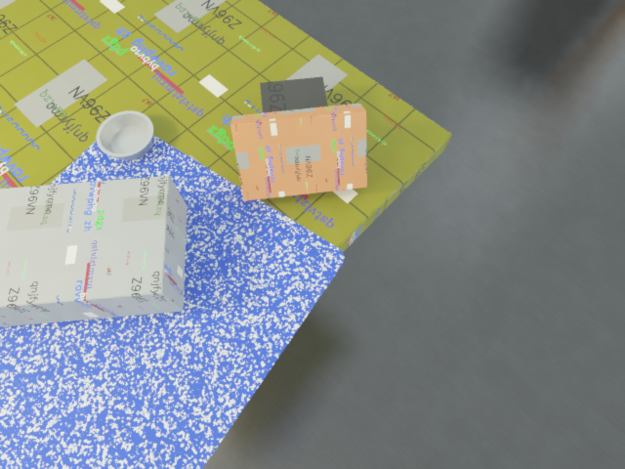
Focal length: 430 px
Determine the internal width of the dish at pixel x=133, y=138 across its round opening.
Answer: 5.1 centimetres
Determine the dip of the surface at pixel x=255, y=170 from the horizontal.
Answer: 55°
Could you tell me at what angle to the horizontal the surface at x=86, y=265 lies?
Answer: 0°
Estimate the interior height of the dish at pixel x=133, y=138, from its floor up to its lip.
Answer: 1.4 centimetres
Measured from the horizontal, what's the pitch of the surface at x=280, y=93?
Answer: 0°
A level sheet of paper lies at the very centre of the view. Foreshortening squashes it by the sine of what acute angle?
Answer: 66°
